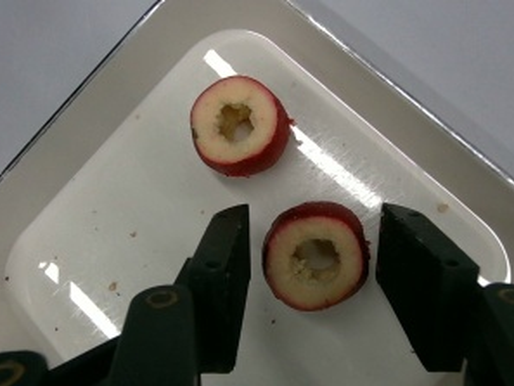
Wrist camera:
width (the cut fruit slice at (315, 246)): 0.028 m
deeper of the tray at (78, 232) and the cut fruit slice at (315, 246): the tray
